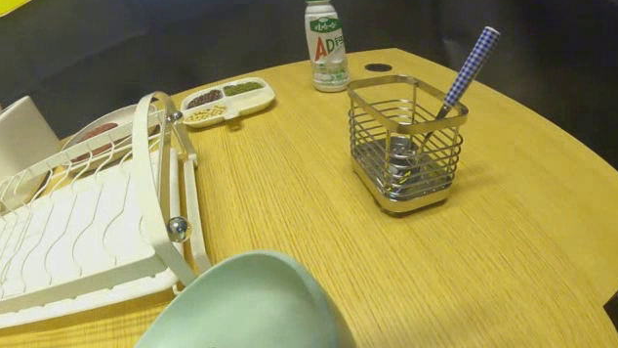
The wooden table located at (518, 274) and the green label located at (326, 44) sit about 42 cm from each other.
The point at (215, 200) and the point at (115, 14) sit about 64 cm from each other.
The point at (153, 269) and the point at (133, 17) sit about 73 cm from each other.
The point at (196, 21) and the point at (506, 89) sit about 83 cm from each other.
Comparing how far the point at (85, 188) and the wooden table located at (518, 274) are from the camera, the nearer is the wooden table located at (518, 274).
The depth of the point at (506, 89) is 76 cm.
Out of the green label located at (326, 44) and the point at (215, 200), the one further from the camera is the green label located at (326, 44).
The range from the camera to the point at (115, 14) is 56 cm.
